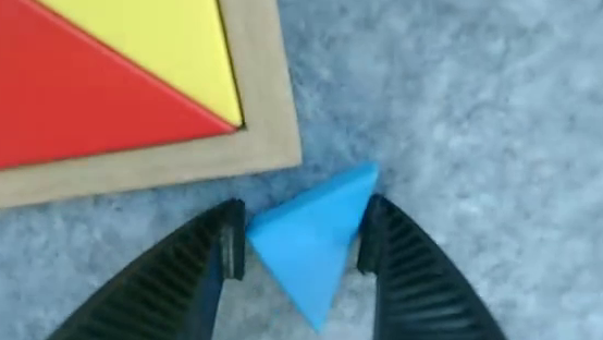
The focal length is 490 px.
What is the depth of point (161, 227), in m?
0.120
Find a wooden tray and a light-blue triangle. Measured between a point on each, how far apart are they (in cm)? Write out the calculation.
Wooden tray: pixel (265, 79), depth: about 9.5 cm
Light-blue triangle: pixel (311, 246), depth: about 11.2 cm
Gap across the image: about 3.8 cm
Depth gap = 11.2 - 9.5 = 1.7 cm
Straight-line distance = sqrt(gap across the image^2 + depth gap^2) = sqrt(3.8^2 + 1.7^2) = 4.2 cm
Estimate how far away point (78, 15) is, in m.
0.091
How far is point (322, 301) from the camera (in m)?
0.117
